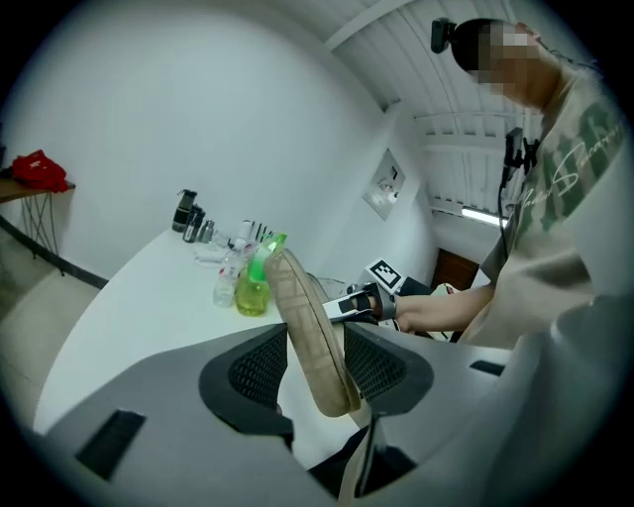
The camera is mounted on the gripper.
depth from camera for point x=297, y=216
~122.0 cm
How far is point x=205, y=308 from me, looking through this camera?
~37.9 cm
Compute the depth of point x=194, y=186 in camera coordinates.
~76.9 cm
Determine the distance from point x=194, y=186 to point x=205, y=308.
~84.6 cm
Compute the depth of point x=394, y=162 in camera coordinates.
~129.0 cm
